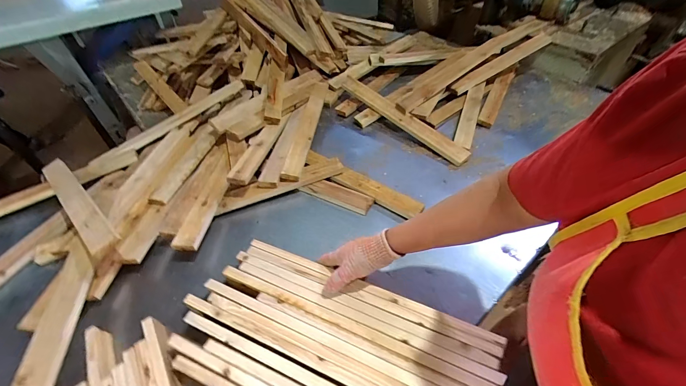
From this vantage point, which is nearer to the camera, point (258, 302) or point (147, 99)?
point (258, 302)

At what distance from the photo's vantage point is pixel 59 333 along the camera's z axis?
1.678 feet

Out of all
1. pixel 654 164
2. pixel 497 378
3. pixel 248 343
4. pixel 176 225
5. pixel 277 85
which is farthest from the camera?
pixel 277 85

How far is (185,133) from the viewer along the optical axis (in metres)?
0.940

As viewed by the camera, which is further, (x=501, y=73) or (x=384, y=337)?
(x=501, y=73)

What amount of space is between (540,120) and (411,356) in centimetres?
93.1

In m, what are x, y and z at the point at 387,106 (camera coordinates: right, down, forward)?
(0.152, -0.298, 1.027)

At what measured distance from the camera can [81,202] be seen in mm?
678

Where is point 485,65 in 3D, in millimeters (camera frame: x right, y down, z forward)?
(529, -472, 1103)

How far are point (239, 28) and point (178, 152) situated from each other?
0.707m

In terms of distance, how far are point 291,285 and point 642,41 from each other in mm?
2068

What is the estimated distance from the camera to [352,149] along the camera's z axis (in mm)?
927

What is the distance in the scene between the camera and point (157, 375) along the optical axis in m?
0.477

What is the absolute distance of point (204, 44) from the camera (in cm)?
117.7

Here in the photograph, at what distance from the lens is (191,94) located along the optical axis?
1219mm

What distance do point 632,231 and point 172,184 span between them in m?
0.856

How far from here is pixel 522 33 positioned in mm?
1206

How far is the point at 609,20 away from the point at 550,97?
0.605 meters

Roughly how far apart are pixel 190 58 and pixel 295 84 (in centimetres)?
37.0

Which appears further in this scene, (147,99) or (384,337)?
(147,99)

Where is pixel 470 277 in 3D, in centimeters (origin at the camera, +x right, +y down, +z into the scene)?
(26.6, 17.6, 62.3)

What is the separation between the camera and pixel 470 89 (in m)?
1.080

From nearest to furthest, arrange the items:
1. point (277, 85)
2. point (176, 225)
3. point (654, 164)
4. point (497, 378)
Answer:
point (654, 164) → point (497, 378) → point (176, 225) → point (277, 85)
